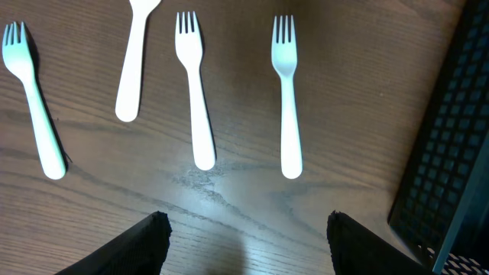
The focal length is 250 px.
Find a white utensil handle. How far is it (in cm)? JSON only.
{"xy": [291, 153], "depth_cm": 26.1}
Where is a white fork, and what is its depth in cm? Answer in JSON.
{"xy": [284, 46], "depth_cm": 24.3}
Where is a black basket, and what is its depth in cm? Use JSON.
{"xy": [438, 218], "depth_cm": 20.5}
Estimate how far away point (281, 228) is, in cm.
27.5
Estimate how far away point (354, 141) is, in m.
0.26
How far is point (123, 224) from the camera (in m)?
0.27
